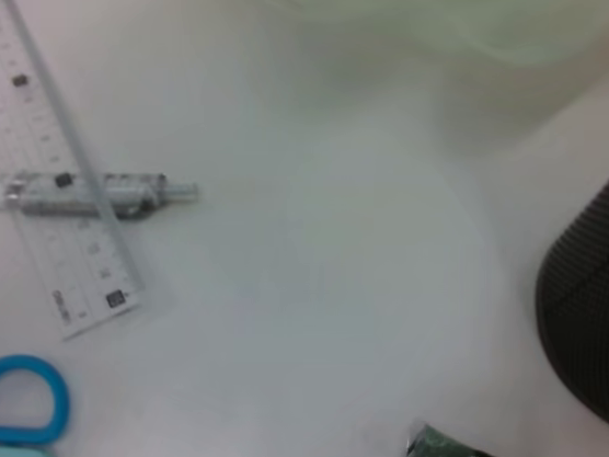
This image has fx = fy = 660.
the pen at pixel <73, 192> distance from lens: 235mm.
camera range to point <149, 55>: 265mm.
true distance point <394, 49> to the pen at pixel <73, 192>: 133mm.
range to point <90, 391>: 216mm.
depth reading for point <412, 208>: 237mm.
